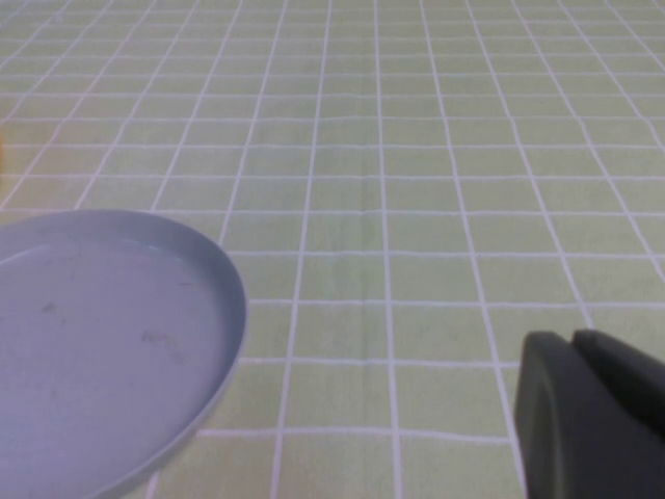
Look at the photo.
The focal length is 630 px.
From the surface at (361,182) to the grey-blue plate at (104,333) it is 195 mm.
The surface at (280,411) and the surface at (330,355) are 40 mm apart.
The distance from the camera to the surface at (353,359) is 302 mm.
